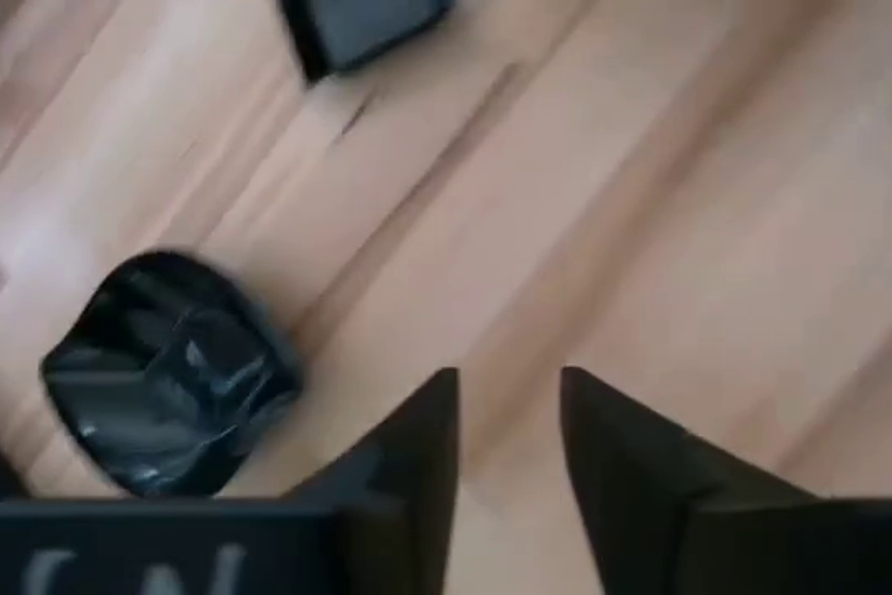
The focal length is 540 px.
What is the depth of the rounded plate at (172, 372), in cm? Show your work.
Actual span ≈ 8.1 cm
Edge pixels: (96, 463), (241, 291)
Span in the image = √((241 - 96)² + (463 - 291)²) = 225 px
Depth = focal length · actual span / span in the image = 540 · 8.1 / 225 = 19.4 cm
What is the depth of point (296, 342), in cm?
19.8
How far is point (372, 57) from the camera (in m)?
0.198
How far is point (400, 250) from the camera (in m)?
0.192
